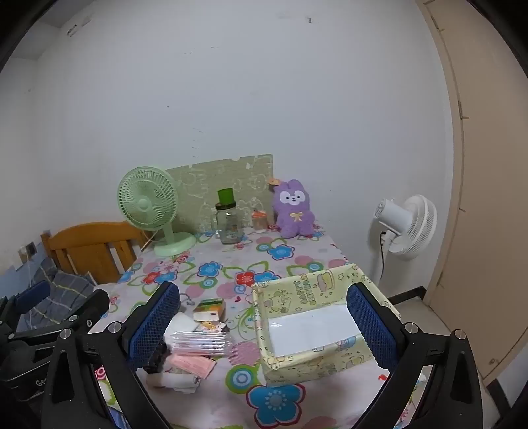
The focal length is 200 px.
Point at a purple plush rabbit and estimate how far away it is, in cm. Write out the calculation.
Location: (296, 219)
Edge pixels: (276, 212), (309, 205)
Size in pixels = √((309 - 276)² + (212 - 205)²) = 34 px
Actual size ≈ 11.9 cm
Distance = focal length · actual size / size in pixels = 200 · 11.9 / 34 = 70.0 cm
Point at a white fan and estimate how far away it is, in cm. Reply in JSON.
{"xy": [411, 224], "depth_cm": 64.2}
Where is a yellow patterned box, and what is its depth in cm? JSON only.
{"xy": [296, 294], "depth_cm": 34.2}
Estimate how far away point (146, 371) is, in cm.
25.0
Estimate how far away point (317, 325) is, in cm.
33.0
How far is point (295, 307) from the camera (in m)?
0.351
